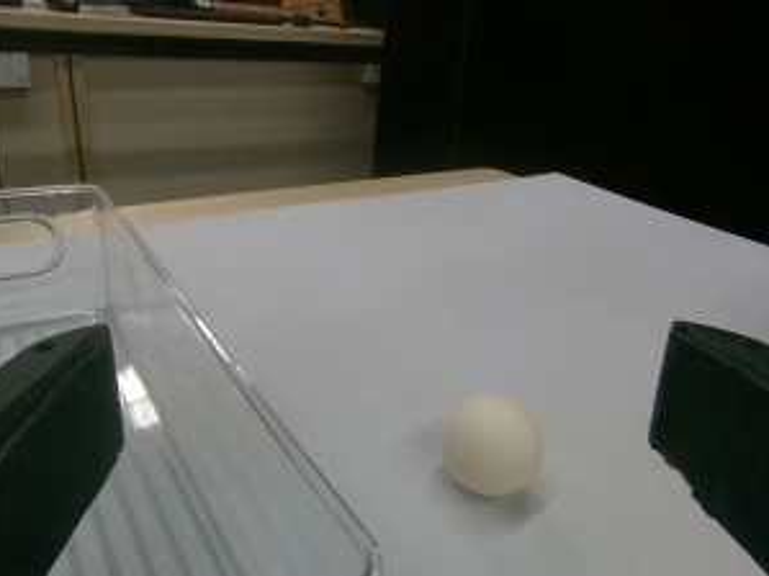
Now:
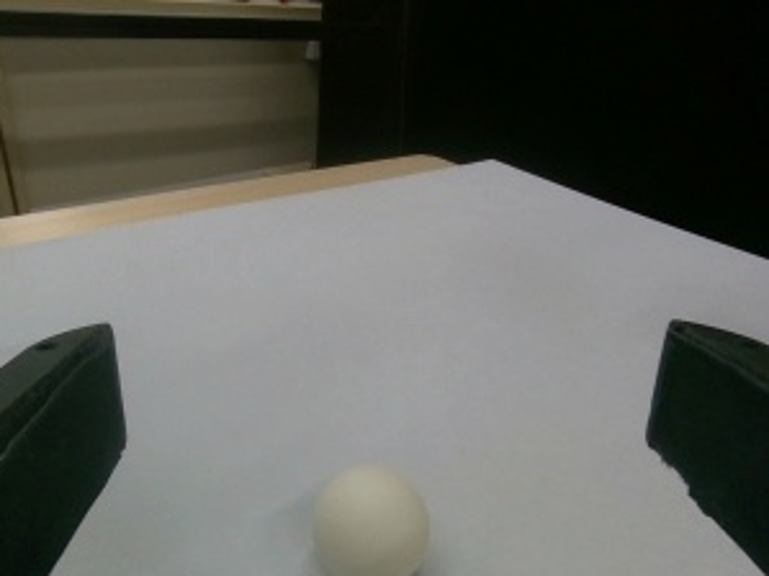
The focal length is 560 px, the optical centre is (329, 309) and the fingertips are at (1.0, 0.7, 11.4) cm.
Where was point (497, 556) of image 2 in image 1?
[595, 485]
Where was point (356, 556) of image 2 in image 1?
[482, 463]
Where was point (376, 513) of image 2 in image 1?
[502, 427]
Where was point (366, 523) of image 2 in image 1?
[494, 434]
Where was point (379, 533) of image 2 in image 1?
[505, 442]
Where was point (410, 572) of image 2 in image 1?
[525, 482]
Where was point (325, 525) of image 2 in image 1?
[457, 438]
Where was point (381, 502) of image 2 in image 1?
[506, 419]
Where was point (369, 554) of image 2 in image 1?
[496, 459]
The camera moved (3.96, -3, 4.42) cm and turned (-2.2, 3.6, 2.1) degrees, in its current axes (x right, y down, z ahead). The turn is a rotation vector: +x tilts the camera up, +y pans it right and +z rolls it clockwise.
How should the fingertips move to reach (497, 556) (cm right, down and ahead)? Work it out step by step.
In image 1: (595, 485)
Lens distortion: small
With the camera's turn undone = (595, 485) rotated by (2.2, -3.6, -2.1) degrees = (556, 448)
Parallax in y = 448 − 556 = -108 px
Pixels from centre = 448 − 309 = 139 px
Depth = (focal length × move down − pixels from centre × move ahead) ÷ parallax = (560 × (-3) − 139 × 4.42) ÷ (-108) = (-1680 − 614.38) ÷ (-108) = -2294.38 ÷ (-108) = 21.2 cm
Right of the camera ≈ 6.4 cm
Down from the camera ≈ 9.5 cm
From the fingertips = (right, down, depth) − fingertips = (6.4, 9.5, 21.2) − (1.0, 0.7, 11.4) = (5.4, 8.8, 9.8) cm
Between the fingers? no
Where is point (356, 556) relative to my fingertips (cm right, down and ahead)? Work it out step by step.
In image 1: (482, 463)
Lens distortion: small
With the camera's turn undone = (482, 463) rotated by (2.2, -3.6, -2.1) degrees = (449, 433)
Parallax in y = 433 − 556 = -123 px
Pixels from centre = 433 − 309 = 124 px
Depth = (focal length × move down − pixels from centre × move ahead) ÷ parallax = (560 × (-3) − 124 × 4.42) ÷ (-123) = (-1680 − 548.08) ÷ (-123) = -2228.08 ÷ (-123) = 18.1 cm
Right of the camera = (x − centre x) × depth ÷ focal length = (356 − 329) × 18.1 ÷ 560 = 0.9 cm
Down from the camera = (y − centre y) × depth ÷ focal length = (556 − 309) × 18.1 ÷ 560 = 8.0 cm
From the fingertips = (right, down, depth) − fingertips = (0.9, 8.0, 18.1) − (1.0, 0.7, 11.4) = (-0.1, 7.3, 6.7) cm
Between the fingers? no
